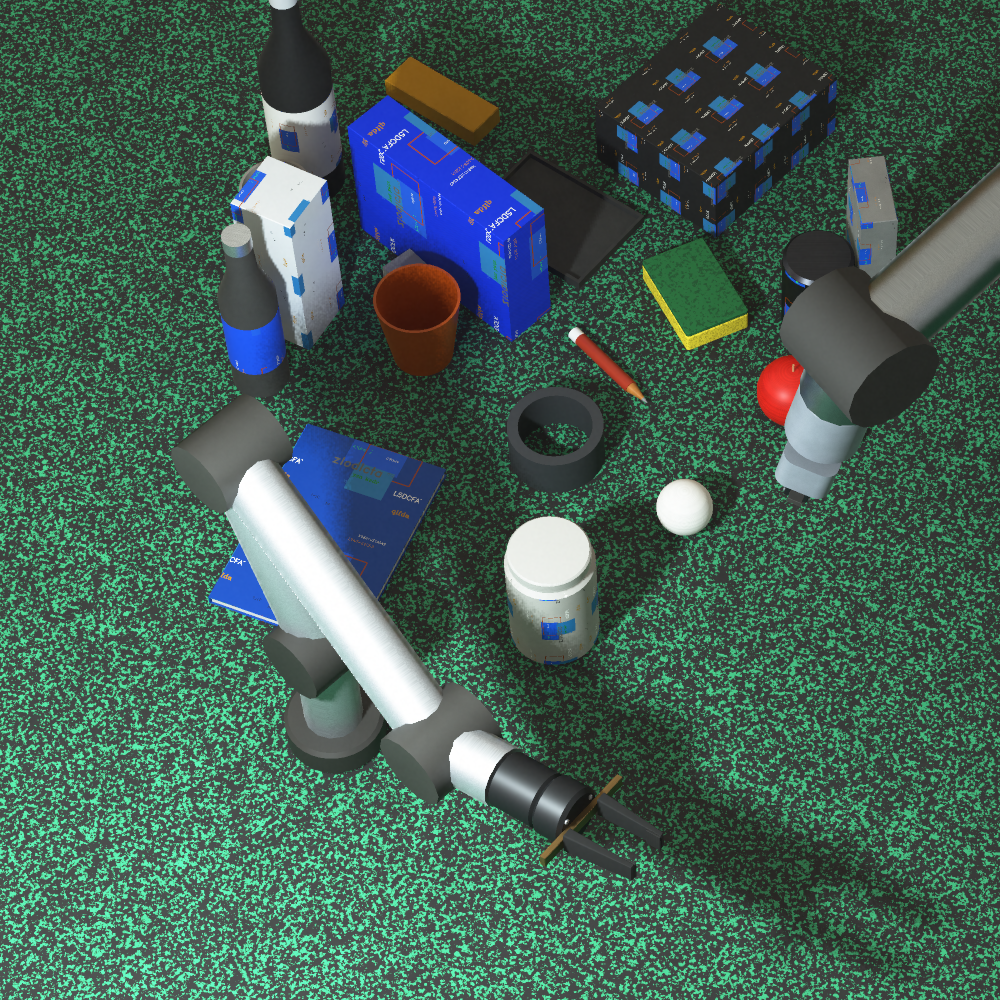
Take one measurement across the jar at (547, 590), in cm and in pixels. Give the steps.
Physical span ≈ 8.6 cm
Endpoints: (507, 593), (596, 587)
Apparent span = √((596 - 507)² + (593 - 587)²) = 89 px
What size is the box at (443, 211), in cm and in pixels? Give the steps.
Physical span ≈ 26.1 cm
Endpoints: (349, 140), (549, 291)
Apparent span = √((549 - 349)² + (291 - 140)²) = 251 px
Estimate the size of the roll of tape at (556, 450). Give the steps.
Physical span ≈ 10.9 cm
Endpoints: (553, 387), (558, 492)
Apparent span = √((558 - 553)² + (492 - 387)²) = 105 px
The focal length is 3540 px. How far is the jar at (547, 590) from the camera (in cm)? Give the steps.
Distance = focal length × physical span / apparent span = 3540 × 8.6 / 89 = 342.1 cm
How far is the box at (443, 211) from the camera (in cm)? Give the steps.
Distance = focal length × physical span / apparent span = 3540 × 26.1 / 251 = 368.1 cm
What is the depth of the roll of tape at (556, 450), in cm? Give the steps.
Distance = focal length × physical span / apparent span = 3540 × 10.9 / 105 = 367.5 cm
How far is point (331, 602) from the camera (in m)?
3.126
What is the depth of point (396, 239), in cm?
376.1
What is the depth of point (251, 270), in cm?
354.4
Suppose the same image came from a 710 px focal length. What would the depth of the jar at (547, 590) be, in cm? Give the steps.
Distance = focal length × physical span / apparent span = 710 × 8.6 / 89 = 68.6 cm
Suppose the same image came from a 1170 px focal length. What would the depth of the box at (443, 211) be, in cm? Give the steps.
Distance = focal length × physical span / apparent span = 1170 × 26.1 / 251 = 121.7 cm
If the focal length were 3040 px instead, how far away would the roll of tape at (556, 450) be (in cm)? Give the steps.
Distance = focal length × physical span / apparent span = 3040 × 10.9 / 105 = 315.6 cm
